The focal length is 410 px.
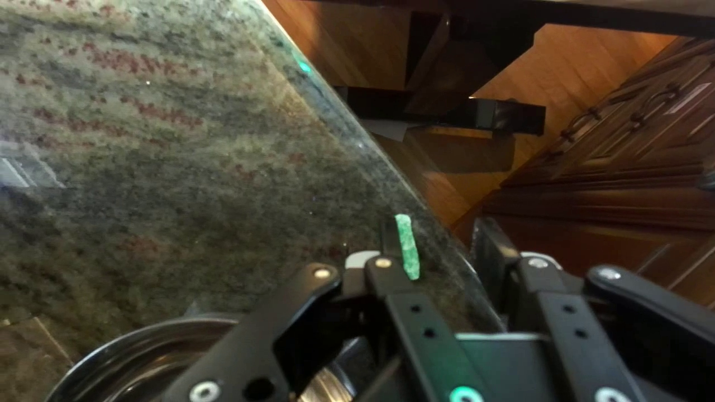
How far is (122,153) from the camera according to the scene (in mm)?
192

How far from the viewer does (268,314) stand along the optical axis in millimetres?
102

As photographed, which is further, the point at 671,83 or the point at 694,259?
the point at 671,83

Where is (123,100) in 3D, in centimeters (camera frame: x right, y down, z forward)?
(-11.1, -4.8, 19.2)

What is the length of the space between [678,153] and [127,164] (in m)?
0.579

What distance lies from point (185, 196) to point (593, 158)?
2.270 ft

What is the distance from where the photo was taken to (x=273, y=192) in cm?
19.5

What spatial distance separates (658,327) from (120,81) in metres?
0.228

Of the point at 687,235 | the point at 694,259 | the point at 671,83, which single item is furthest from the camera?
the point at 671,83

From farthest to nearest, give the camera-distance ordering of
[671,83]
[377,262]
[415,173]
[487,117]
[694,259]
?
[415,173], [487,117], [671,83], [694,259], [377,262]

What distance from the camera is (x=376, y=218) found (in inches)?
7.73

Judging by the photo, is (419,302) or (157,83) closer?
(419,302)

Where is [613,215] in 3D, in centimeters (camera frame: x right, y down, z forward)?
(29.8, 1.5, 48.3)

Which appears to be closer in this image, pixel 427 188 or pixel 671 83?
pixel 671 83

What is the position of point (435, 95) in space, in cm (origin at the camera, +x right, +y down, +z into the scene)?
(14.4, -20.5, 78.1)

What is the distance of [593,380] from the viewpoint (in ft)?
0.241

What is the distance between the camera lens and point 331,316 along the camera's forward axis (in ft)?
0.386

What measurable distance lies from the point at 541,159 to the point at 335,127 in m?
0.850

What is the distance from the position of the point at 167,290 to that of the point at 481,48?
0.461 m

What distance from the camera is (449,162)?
3.634 ft

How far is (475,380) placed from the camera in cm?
7.3

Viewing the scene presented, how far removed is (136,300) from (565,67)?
1182 mm

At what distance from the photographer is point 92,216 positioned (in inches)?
7.55
